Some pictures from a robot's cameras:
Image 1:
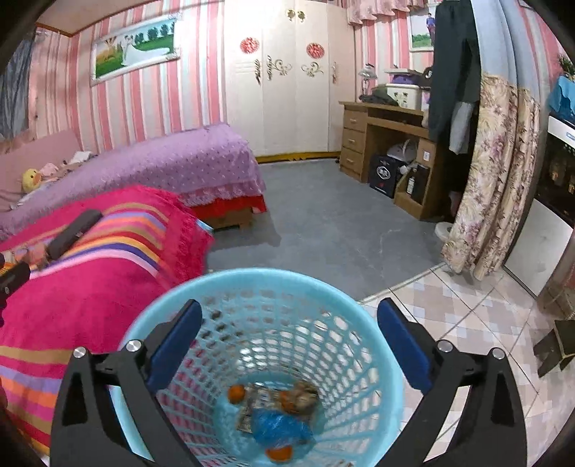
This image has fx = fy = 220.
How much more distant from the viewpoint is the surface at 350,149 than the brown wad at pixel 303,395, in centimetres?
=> 165.7
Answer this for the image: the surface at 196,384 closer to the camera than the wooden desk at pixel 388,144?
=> Yes
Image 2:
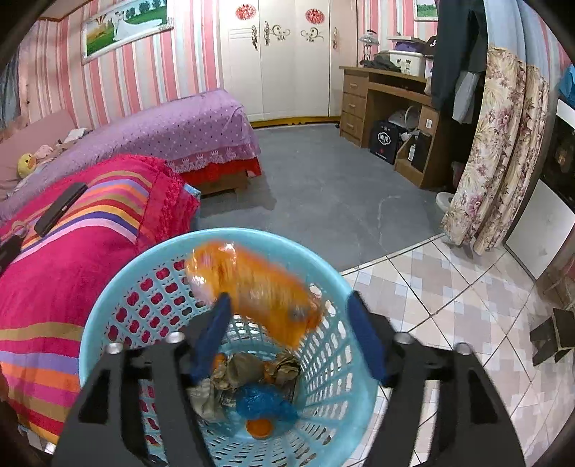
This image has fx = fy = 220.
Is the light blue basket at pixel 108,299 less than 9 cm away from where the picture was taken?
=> No
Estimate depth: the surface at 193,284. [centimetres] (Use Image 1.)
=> 22.3
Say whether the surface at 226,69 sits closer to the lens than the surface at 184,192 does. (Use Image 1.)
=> No
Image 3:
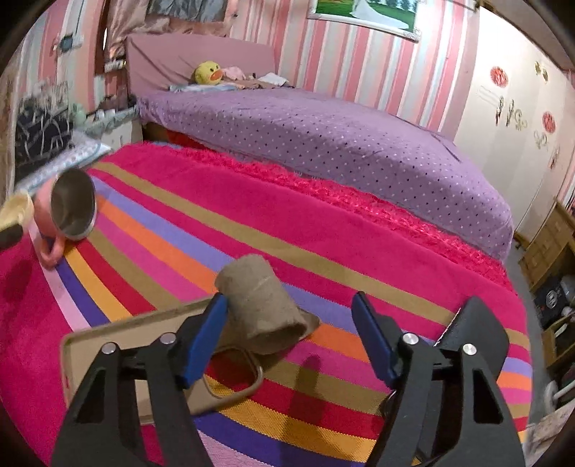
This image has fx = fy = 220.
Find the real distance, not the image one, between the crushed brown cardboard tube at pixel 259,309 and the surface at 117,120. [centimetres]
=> 139.8
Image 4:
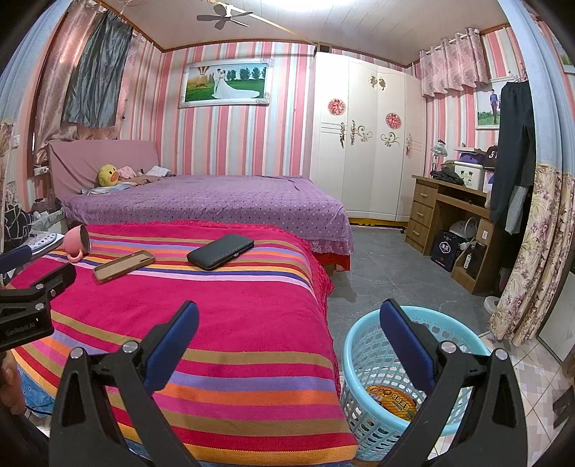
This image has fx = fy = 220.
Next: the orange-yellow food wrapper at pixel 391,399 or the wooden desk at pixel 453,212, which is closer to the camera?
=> orange-yellow food wrapper
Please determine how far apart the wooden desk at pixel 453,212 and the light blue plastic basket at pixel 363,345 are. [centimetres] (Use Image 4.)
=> 203.0
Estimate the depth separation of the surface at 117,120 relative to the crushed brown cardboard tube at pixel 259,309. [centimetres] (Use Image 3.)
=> 74.0
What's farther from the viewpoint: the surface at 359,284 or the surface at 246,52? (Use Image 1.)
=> surface at 246,52
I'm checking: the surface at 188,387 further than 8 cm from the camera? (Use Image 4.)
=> Yes
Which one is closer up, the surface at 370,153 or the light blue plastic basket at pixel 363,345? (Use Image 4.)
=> light blue plastic basket at pixel 363,345
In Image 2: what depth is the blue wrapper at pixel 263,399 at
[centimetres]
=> 24.0
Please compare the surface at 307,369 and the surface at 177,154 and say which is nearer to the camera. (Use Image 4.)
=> surface at 307,369
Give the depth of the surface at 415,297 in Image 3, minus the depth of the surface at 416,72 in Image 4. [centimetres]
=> -210.2
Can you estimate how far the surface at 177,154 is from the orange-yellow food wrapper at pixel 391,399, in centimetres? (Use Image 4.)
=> 344.2
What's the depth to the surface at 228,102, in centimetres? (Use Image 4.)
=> 260.8
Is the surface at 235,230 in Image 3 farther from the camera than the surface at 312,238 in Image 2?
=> No
